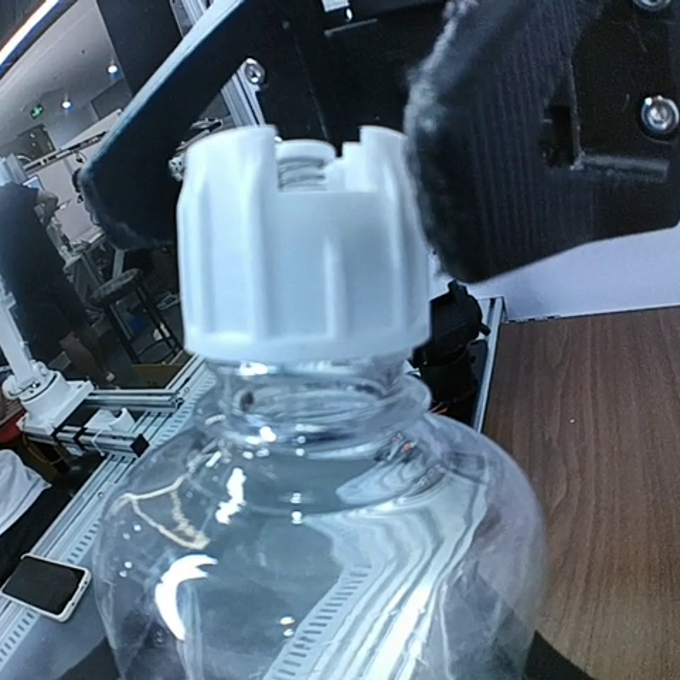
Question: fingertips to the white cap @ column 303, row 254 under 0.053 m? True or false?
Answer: false

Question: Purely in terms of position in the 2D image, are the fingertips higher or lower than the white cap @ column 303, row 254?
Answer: lower

